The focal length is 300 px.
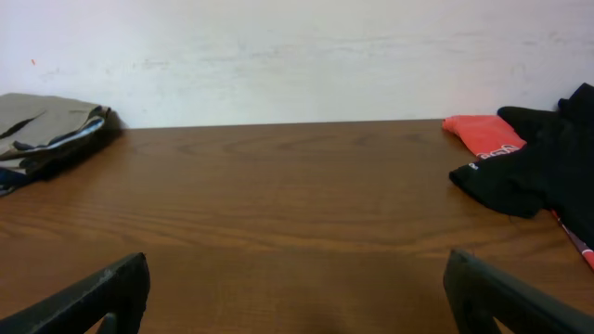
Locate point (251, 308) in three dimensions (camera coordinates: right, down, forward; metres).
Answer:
(-0.039, 0.130, 0.272)

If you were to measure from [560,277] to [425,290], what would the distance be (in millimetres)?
119

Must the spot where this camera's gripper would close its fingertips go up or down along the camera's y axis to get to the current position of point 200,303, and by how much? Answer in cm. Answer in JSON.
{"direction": "down", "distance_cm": 9.6}

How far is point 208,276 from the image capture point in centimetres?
30.9

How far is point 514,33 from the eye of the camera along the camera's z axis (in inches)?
18.43

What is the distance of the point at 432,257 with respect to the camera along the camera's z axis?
300 millimetres

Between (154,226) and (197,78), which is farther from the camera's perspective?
(197,78)

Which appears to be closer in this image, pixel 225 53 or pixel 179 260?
pixel 179 260

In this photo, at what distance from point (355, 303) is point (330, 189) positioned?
17.5 centimetres

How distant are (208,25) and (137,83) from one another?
20.4 cm

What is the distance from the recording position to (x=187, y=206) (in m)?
0.419

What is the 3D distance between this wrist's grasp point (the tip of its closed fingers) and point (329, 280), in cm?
21.2

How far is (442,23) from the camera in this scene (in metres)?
0.475

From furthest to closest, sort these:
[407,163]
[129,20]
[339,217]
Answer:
[129,20], [407,163], [339,217]

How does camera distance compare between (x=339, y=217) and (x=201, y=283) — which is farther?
(x=339, y=217)

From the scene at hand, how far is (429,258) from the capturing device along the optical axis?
299mm

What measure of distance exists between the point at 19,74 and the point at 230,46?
49.3 cm

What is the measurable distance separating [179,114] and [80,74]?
22.1 cm

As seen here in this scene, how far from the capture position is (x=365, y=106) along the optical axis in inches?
22.23

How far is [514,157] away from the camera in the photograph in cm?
37.4

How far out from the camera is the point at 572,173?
344 mm

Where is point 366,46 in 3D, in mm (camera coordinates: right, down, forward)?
(121, -200, 506)

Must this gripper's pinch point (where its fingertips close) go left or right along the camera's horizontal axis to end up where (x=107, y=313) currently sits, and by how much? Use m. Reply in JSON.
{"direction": "left", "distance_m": 0.048}

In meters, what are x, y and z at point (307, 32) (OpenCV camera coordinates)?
(0.023, -0.224, 0.507)

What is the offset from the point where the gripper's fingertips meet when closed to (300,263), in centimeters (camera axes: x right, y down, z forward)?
(0.6, 6.7, 21.6)

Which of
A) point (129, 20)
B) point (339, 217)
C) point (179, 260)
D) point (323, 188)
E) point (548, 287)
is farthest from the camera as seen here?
point (129, 20)

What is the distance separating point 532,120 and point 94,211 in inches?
26.66
